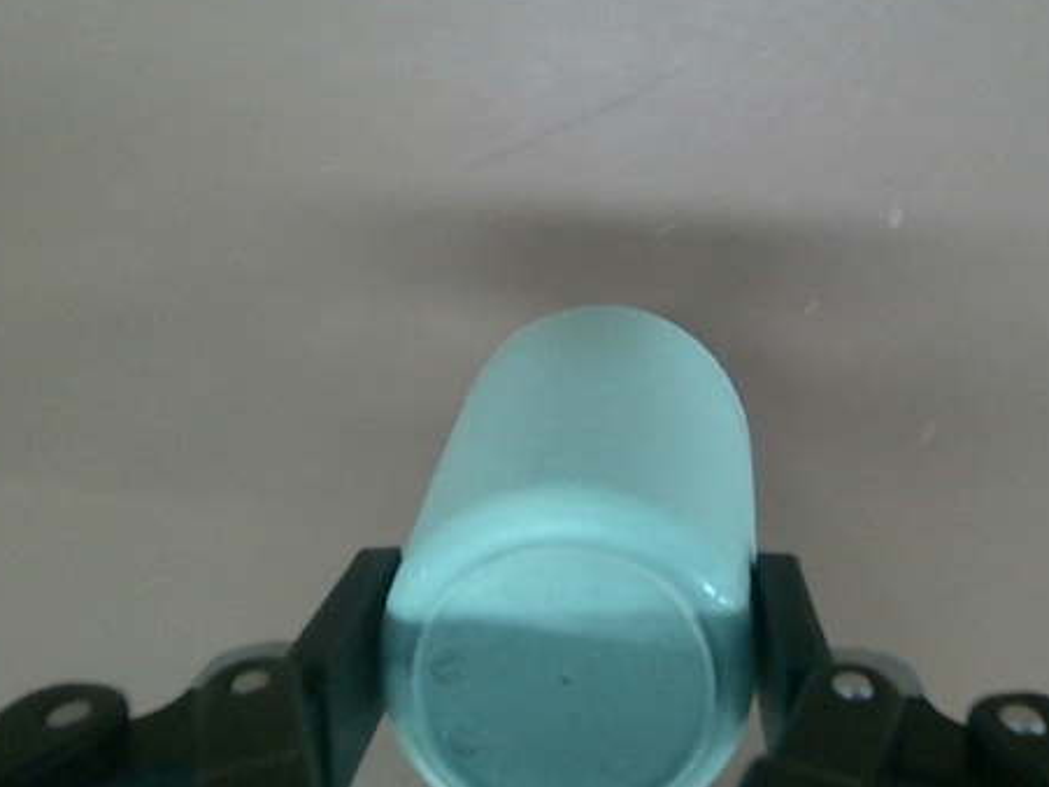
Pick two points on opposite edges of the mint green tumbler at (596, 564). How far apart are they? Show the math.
Physical size: about 5.2 cm
Edge pixels: (403, 564), (750, 564)
Size in pixels = 750 - 403 = 347 px
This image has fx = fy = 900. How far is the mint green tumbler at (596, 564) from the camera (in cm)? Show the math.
Distance = focal length * physical size / size in pixels = 900 * 5.2 / 347 = 13.5 cm
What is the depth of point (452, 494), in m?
0.140
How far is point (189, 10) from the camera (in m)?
0.307
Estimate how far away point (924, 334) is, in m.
0.326
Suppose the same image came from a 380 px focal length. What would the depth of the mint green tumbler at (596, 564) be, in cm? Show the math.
Distance = focal length * physical size / size in pixels = 380 * 5.2 / 347 = 5.7 cm
